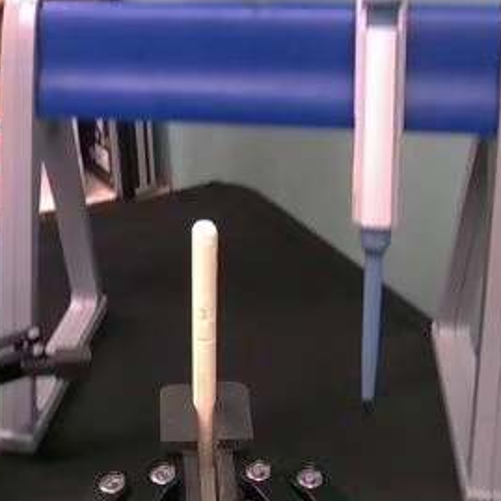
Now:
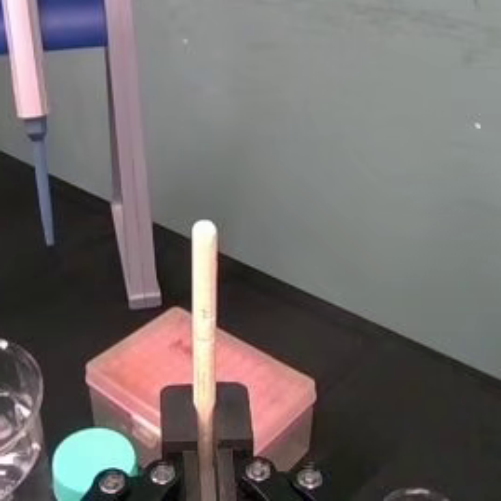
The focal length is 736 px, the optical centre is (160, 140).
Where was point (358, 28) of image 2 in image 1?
out of view
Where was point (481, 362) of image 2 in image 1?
out of view
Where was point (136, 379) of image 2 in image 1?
out of view
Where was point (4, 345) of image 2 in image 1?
out of view
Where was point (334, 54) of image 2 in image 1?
out of view
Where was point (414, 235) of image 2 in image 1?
out of view
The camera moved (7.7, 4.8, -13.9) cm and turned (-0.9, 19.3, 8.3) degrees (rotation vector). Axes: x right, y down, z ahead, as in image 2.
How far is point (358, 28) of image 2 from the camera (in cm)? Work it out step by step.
In image 1: out of view, so can't triangulate
Depth by eye ≈ 80.0 cm
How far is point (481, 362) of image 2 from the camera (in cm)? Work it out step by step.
In image 1: out of view, so can't triangulate
Depth by eye ≈ 82.3 cm
